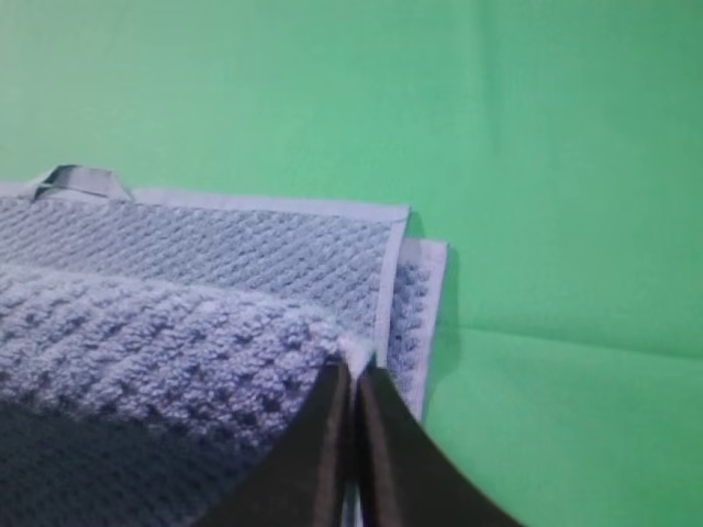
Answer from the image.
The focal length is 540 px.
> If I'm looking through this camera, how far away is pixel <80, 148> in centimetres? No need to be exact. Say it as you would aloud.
thirty-seven centimetres
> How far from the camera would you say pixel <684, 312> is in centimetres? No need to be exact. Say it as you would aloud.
twenty-six centimetres
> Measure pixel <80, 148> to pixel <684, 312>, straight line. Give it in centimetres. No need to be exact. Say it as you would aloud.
thirty-seven centimetres
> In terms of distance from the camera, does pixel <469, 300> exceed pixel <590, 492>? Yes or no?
yes
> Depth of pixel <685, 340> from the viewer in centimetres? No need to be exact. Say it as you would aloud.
twenty-five centimetres
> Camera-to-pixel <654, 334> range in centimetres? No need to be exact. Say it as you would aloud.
twenty-six centimetres
